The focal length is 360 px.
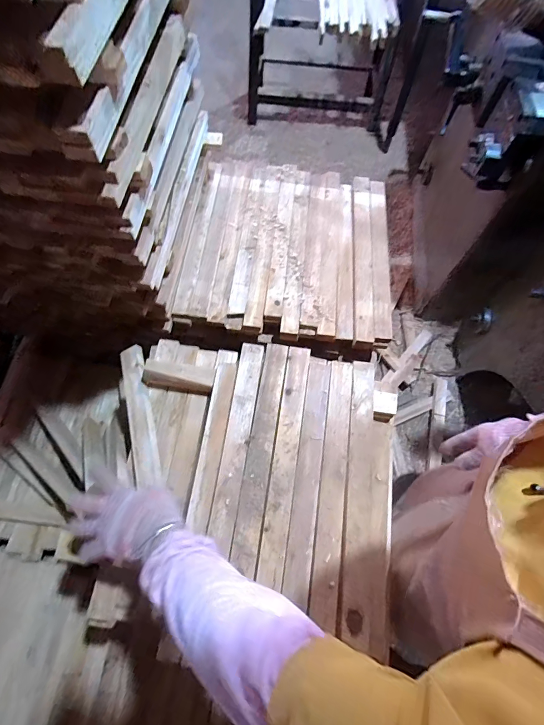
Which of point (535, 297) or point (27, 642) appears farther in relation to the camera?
point (535, 297)

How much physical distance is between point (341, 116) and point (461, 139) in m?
1.05

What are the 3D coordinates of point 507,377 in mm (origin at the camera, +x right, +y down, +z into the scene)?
(715, 46, 1106)

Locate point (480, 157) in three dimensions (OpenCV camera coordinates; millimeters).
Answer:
(491, -482, 857)

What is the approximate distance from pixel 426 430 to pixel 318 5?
72.57 inches

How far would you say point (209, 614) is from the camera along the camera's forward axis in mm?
343

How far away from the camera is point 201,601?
35.8 cm

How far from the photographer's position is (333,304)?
0.84 meters

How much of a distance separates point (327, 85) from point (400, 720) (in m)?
2.45

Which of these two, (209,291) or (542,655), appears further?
(209,291)

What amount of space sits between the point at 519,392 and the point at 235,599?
1.04 m

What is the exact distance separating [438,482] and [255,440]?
1.305 ft

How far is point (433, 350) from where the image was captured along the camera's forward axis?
1.46 meters

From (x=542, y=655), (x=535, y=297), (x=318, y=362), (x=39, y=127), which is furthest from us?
(x=535, y=297)

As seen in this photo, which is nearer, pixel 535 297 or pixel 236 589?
pixel 236 589

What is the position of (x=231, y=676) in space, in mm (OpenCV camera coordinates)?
(-32, 249, 288)

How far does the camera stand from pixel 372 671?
24.4 cm

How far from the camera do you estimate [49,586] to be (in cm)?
87.5

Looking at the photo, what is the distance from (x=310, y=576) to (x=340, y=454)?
0.638 feet

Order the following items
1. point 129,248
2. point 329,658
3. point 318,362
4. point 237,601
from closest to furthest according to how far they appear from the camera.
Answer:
point 329,658 → point 237,601 → point 129,248 → point 318,362

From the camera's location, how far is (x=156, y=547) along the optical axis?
448mm

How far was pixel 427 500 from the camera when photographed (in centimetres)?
72.8

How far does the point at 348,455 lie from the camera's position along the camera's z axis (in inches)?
24.89
